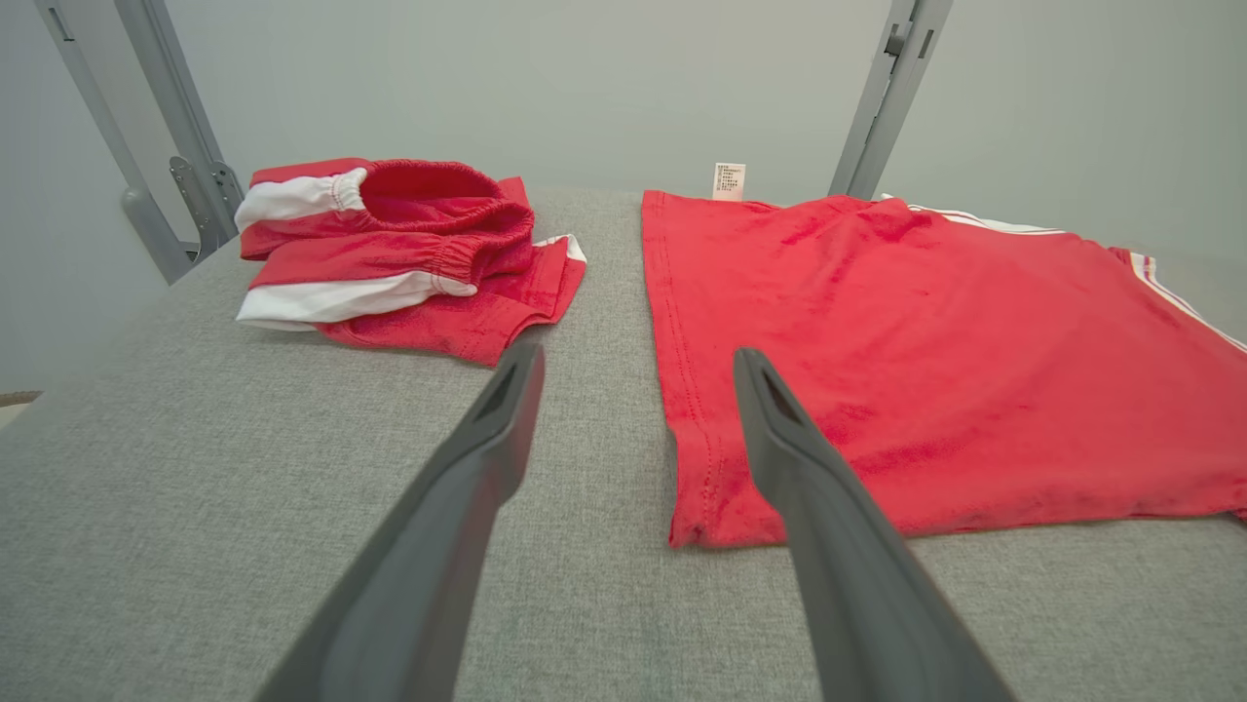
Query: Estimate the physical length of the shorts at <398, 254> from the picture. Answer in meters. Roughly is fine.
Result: 0.20
